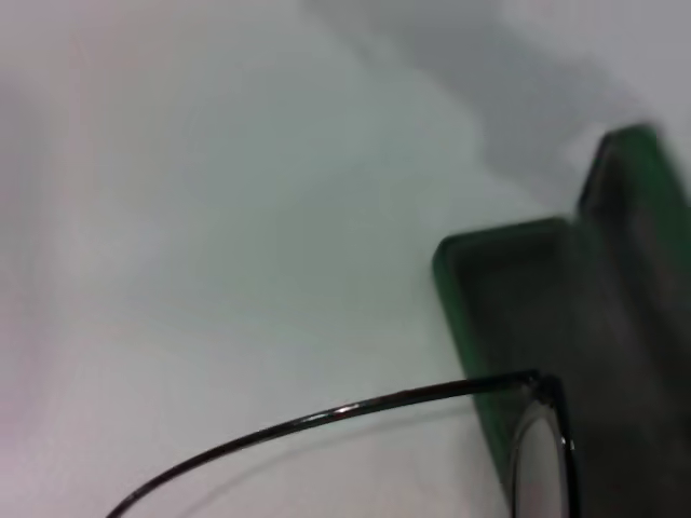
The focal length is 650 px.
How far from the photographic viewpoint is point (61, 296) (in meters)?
0.240

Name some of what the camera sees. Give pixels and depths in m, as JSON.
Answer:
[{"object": "case", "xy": [615, 325], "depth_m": 0.260}]

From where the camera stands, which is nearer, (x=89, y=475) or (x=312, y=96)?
(x=89, y=475)

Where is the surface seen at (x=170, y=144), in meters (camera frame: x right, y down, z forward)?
(-0.074, -0.047, 0.266)

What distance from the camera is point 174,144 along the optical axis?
26.7cm

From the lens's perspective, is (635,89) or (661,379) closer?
(661,379)

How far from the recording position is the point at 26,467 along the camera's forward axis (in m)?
0.217

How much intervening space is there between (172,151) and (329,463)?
0.449 ft

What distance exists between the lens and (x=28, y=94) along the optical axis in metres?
0.270

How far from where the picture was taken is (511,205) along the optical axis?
28.0 cm

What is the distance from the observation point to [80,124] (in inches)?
10.49

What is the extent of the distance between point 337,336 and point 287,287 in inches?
1.06

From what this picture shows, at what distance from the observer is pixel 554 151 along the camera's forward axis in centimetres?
29.3

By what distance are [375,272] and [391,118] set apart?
2.85 inches

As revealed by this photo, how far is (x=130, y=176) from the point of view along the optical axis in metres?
0.258

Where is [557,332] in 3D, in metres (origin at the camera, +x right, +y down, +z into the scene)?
(0.080, 0.028, 0.256)

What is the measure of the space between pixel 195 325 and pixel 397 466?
3.52 inches
